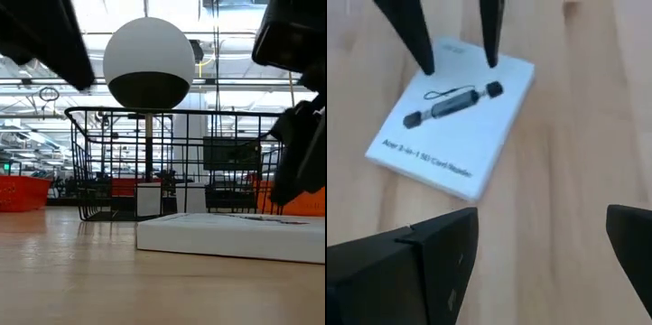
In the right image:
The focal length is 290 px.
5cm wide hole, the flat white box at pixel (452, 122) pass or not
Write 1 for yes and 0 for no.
0
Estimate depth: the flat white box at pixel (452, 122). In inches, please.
The camera is 8.2in from the flat white box at pixel (452, 122).
